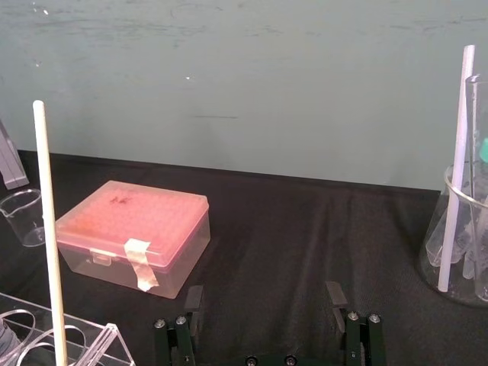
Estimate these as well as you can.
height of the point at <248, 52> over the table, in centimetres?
11.2 cm

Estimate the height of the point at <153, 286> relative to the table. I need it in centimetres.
1.6 cm

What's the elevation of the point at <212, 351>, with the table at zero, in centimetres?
0.0 cm

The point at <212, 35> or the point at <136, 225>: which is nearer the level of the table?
the point at <136, 225>

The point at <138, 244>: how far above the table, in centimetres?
5.8 cm

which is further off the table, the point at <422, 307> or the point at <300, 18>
the point at <300, 18>

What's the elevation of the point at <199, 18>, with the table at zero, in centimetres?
17.5 cm

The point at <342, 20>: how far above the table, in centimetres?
16.7 cm

